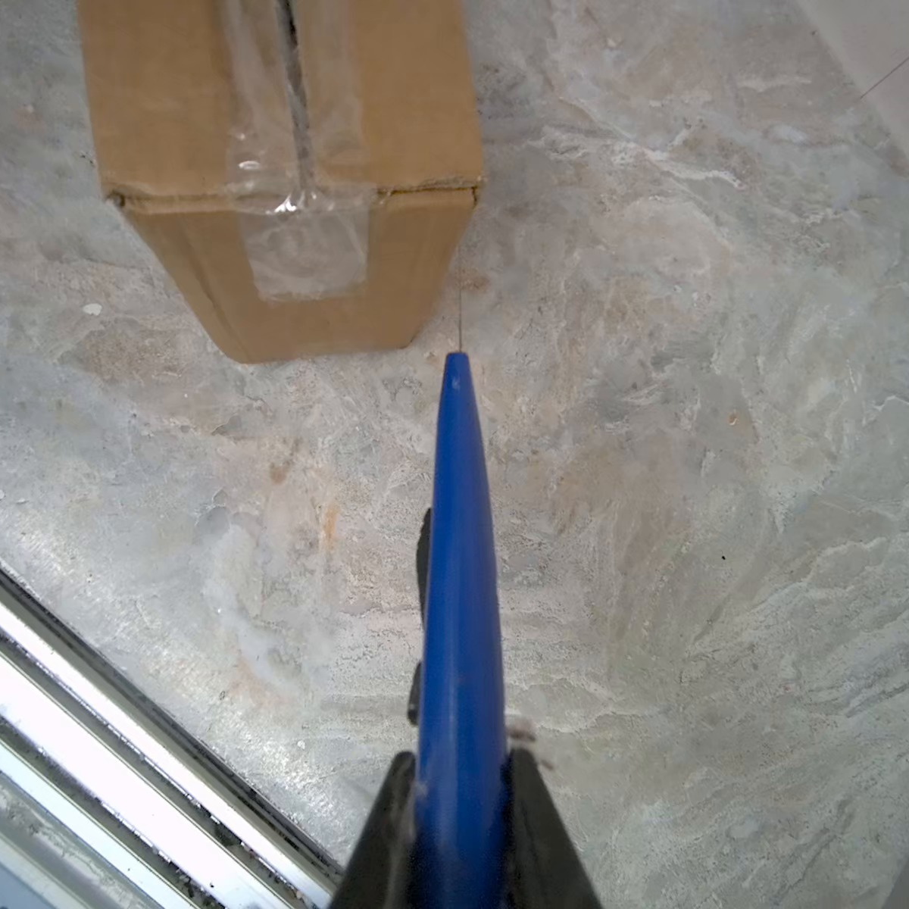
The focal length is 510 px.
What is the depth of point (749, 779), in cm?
38.2
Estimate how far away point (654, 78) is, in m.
0.40
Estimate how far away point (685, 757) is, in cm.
37.1
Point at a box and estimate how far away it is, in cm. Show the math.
Position in the image: (284, 121)
Edges: (101, 181), (480, 181)
Size in the image = 480 - 101 = 379 px
True size: about 12.3 cm
Distance = focal length * true size / size in the image = 510 * 12.3 / 379 = 16.6 cm
